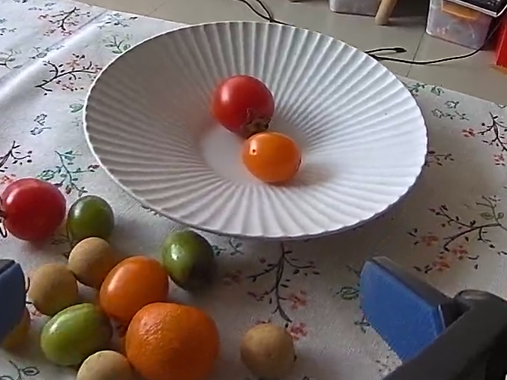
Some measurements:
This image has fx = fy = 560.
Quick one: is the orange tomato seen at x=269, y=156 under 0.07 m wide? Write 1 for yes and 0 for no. 1
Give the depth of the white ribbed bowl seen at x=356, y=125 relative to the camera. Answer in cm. 35.4 cm
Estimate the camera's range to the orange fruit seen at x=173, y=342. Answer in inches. 8.6 in
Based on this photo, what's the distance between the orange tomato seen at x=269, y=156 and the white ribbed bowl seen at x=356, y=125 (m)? 0.073 m
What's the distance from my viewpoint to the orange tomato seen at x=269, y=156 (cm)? 32.1 cm
